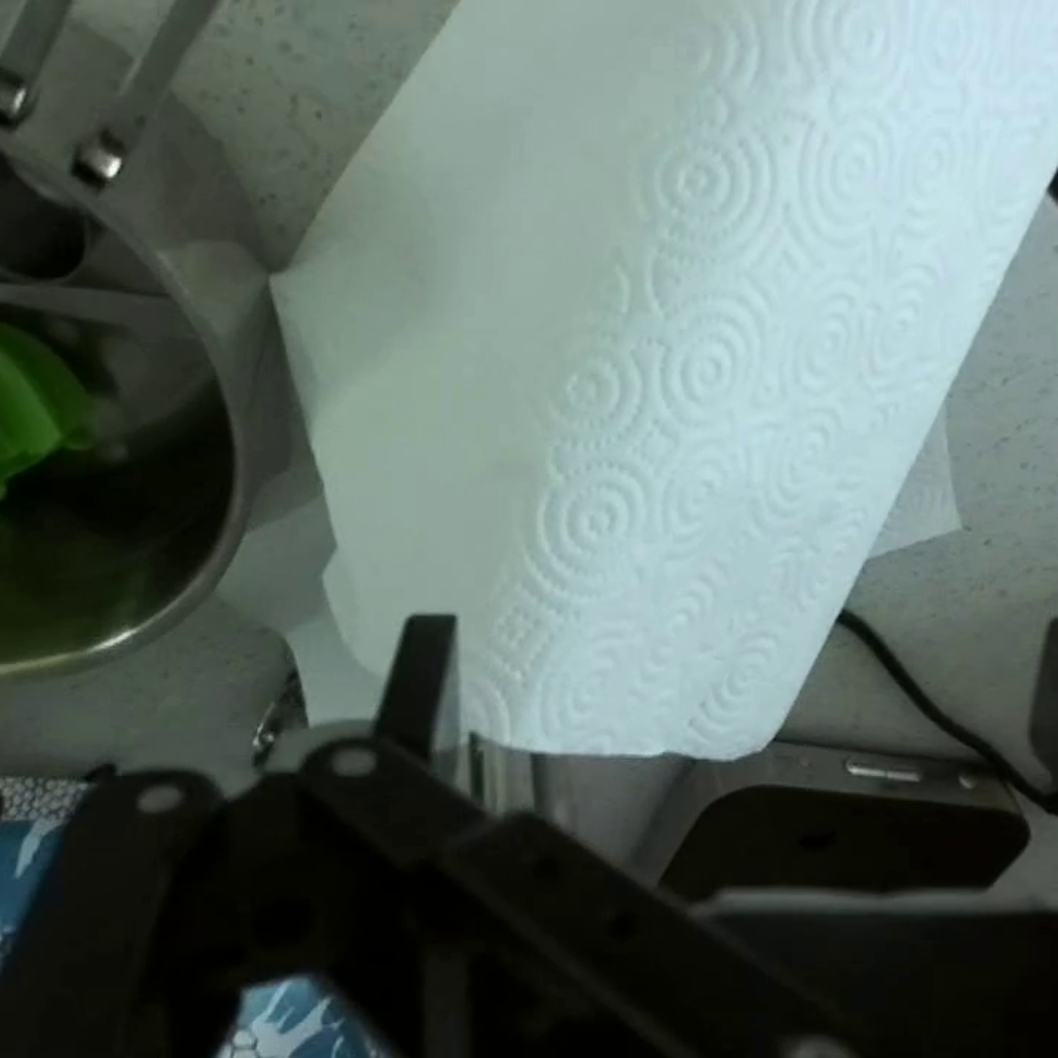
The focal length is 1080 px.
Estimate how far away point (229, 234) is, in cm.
29.5
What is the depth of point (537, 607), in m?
0.252
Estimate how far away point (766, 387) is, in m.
0.249
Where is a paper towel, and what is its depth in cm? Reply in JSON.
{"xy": [634, 291], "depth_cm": 23.0}
